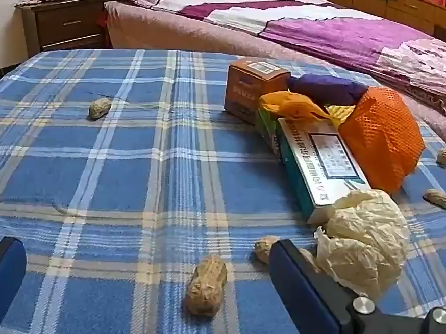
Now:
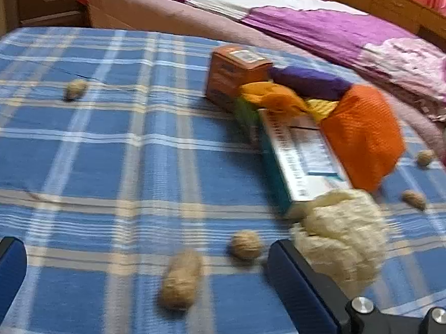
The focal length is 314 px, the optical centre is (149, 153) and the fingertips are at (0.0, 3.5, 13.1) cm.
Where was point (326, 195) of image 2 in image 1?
[347, 197]
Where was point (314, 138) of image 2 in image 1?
[334, 143]
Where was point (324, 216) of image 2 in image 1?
[345, 217]
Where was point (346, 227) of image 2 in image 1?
[366, 227]
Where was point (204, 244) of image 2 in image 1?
[229, 251]
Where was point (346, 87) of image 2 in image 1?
[362, 91]
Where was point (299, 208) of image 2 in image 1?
[321, 212]
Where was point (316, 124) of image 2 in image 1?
[335, 129]
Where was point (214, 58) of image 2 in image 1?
[232, 71]
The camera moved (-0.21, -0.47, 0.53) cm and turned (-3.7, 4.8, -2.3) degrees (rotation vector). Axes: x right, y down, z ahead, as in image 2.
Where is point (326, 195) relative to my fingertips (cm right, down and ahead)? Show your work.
In image 1: (347, 197)
Lens distortion: too large to triangulate
Depth by eye ≈ 15.3 cm
Right of the camera ≈ 9.8 cm
Down from the camera ≈ 2.3 cm
Offset = (right, down, depth) - fingertips = (9.8, 2.3, 15.3) - (0.0, 3.5, 13.1) = (9.8, -1.2, 2.2) cm
Is that point where the fingertips would close? no
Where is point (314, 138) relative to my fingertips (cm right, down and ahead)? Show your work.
In image 1: (334, 143)
Lens distortion: too large to triangulate
Depth by eye ≈ 20.6 cm
Right of the camera ≈ 12.0 cm
Down from the camera ≈ -1.0 cm
Offset = (right, down, depth) - fingertips = (12.0, -1.0, 20.6) - (0.0, 3.5, 13.1) = (12.0, -4.5, 7.5) cm
Is that point where the fingertips would close? no
